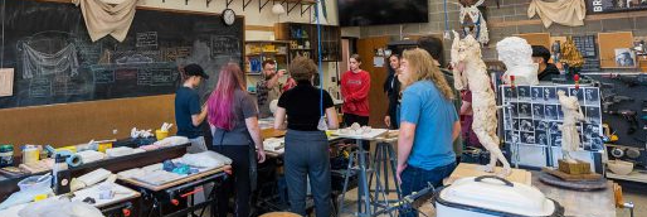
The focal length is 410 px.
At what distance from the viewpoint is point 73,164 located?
7.63 ft

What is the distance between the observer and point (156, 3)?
4.47 metres

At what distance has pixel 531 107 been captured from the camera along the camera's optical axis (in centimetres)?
237

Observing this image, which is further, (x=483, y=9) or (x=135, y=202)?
(x=483, y=9)

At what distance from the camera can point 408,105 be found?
2.15 metres

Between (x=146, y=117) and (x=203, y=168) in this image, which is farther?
(x=146, y=117)

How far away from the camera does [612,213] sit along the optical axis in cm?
167

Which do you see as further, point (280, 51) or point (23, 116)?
point (280, 51)

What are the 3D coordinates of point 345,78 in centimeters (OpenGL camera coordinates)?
(26, 36, -513)

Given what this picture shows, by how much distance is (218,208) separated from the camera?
3028mm

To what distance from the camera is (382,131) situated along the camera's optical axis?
3481 mm

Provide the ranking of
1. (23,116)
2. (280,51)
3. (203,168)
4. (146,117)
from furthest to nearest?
(280,51)
(146,117)
(23,116)
(203,168)

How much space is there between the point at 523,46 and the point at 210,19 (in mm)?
3688

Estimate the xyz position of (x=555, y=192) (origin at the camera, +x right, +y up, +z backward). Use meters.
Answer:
(1.04, -0.38, -1.97)

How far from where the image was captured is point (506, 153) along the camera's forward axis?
8.52 ft

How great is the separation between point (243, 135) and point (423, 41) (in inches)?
56.3

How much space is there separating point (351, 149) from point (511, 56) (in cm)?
166

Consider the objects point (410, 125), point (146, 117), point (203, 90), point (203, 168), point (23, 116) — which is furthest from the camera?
point (203, 90)

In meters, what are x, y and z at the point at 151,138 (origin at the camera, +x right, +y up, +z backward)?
(-1.33, -0.23, -3.07)

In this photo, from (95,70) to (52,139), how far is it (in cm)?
85

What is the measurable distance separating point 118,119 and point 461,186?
3556 mm

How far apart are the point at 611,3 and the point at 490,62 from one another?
1.57 metres

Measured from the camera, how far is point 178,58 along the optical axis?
4681 millimetres
